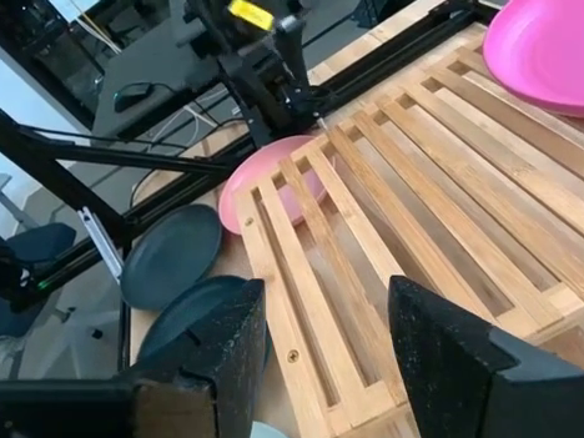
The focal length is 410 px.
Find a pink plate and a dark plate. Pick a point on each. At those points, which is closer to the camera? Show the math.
Pink plate: at (583, 55), depth ~ 28.8 cm
Dark plate: at (175, 253), depth ~ 64.9 cm
Compare the depths: 28.8 < 64.9
Closer: pink plate
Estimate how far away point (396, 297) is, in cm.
9.6
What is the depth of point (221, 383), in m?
0.061
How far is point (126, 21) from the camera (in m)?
3.071
